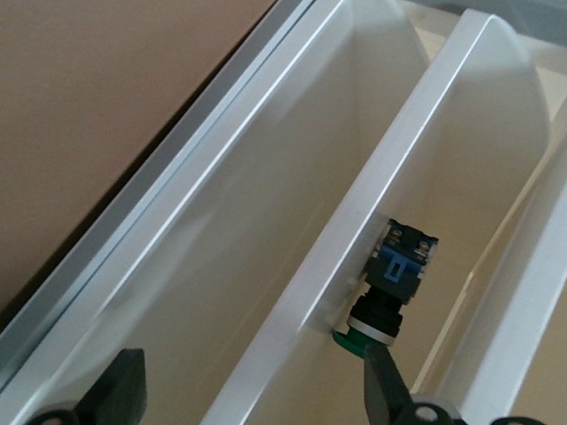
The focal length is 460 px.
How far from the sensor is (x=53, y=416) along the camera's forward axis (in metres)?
0.11

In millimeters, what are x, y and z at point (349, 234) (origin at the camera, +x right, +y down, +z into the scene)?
(24, 8, 164)

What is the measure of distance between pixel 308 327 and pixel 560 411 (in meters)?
0.20

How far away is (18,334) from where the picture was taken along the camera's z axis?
161 millimetres

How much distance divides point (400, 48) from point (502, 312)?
0.488ft

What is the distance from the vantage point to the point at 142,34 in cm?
15.6

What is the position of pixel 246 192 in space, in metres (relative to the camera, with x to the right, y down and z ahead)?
(-0.018, -0.010, 0.221)

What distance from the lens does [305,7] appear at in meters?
0.21

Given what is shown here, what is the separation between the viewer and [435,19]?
0.22 meters

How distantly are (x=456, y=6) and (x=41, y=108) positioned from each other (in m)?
0.18

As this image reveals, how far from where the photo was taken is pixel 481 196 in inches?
11.91

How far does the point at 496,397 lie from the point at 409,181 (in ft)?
0.42

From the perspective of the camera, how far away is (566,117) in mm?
217

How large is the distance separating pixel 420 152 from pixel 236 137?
9.6cm

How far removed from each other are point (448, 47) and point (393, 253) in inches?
4.28

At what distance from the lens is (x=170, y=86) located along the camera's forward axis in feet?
0.59

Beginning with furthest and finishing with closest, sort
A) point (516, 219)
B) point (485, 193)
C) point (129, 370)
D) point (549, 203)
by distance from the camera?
point (485, 193) > point (516, 219) > point (549, 203) > point (129, 370)

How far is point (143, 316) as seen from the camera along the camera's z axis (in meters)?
0.20

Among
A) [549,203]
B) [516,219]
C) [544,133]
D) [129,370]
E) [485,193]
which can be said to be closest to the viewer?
[129,370]

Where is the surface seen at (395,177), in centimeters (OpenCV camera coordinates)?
(4.4, -1.4, 17.9)

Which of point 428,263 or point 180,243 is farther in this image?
point 428,263

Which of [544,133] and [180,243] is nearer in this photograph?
[180,243]

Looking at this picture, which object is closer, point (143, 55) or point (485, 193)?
point (143, 55)
